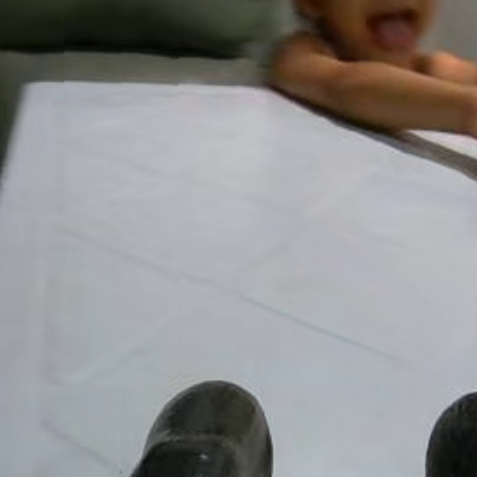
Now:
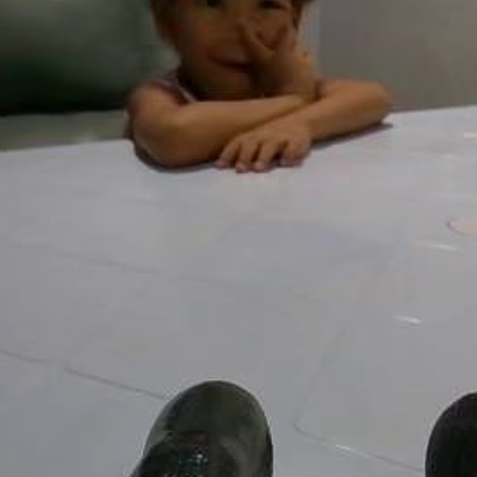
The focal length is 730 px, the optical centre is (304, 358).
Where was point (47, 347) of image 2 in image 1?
[208, 271]
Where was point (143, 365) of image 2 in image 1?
[309, 301]
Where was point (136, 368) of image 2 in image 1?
[301, 304]
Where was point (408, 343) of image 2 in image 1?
out of view
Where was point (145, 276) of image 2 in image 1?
[296, 217]
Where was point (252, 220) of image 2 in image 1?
[397, 177]
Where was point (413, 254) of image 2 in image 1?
out of view
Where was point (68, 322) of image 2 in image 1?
[226, 251]
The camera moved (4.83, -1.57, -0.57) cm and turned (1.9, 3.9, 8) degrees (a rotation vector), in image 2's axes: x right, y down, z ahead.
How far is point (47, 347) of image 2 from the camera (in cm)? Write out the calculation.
Same point in image 1: (208, 271)
Lens distortion: small
Without the rotation = (208, 271) rotated by (-1.9, -3.9, -8) degrees = (148, 312)
Disparity in x = 148 - 47 = 101 px
Pixels from centre = 148 - 304 = -156 px
Depth = (focal length × move right - pixels from centre × move ahead) / disparity = (730 × 4.83 - (-156) × (-0.57)) / 101 = (3525.9 - 88.92) / 101 = 3436.98 / 101 = 34.0 cm
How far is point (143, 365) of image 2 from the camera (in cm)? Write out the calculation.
Same point in image 1: (309, 301)
Lens distortion: small
Without the rotation = (309, 301) rotated by (-1.9, -3.9, -8) degrees = (253, 328)
Disparity in x = 253 - 143 = 110 px
Pixels from centre = 253 - 304 = -51 px
Depth = (focal length × move right - pixels from centre × move ahead) / disparity = (730 × 4.83 - (-51) × (-0.57)) / 110 = (3525.9 - 29.07) / 110 = 3496.83 / 110 = 31.8 cm
